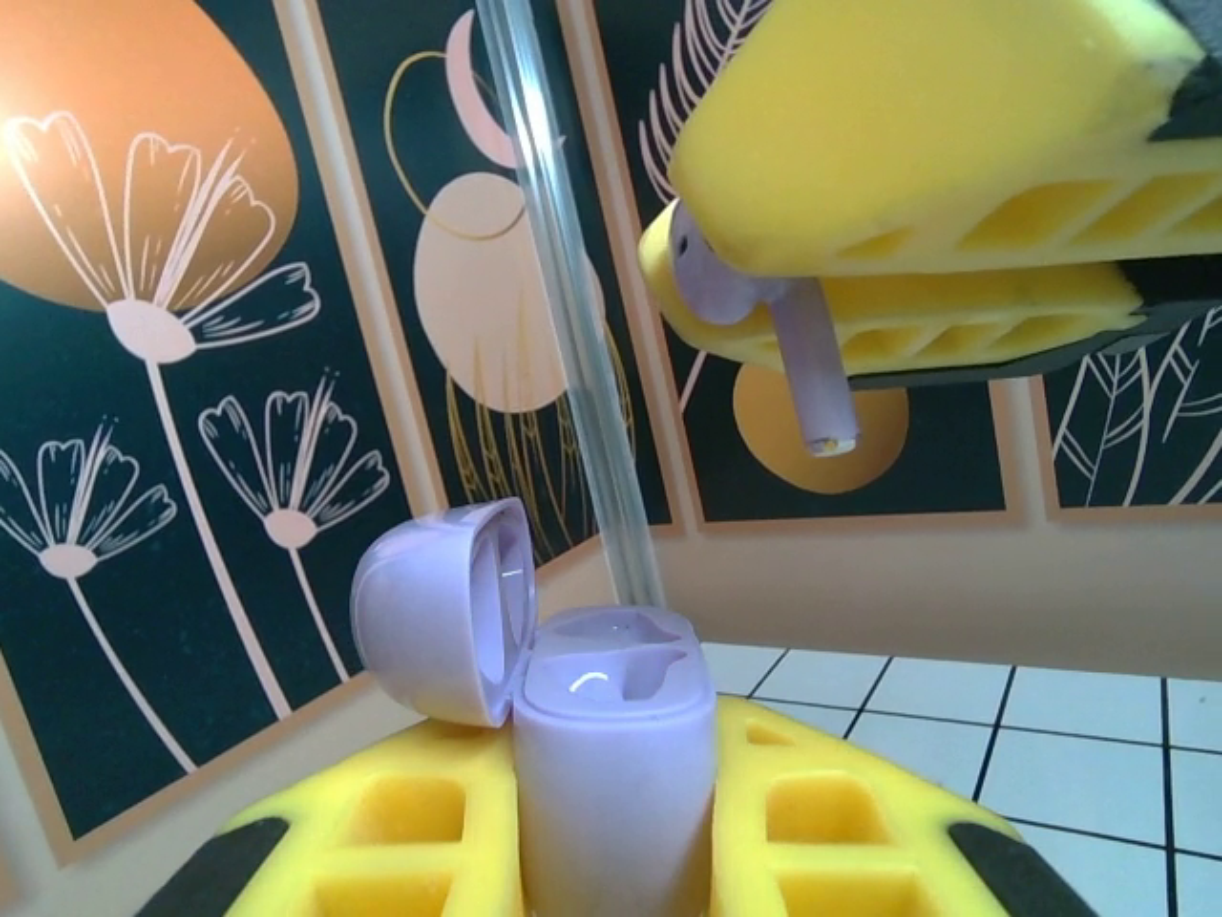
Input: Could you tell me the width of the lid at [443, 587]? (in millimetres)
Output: Somewhere near 20 mm.
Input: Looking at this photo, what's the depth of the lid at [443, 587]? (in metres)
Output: Maybe 0.070 m.
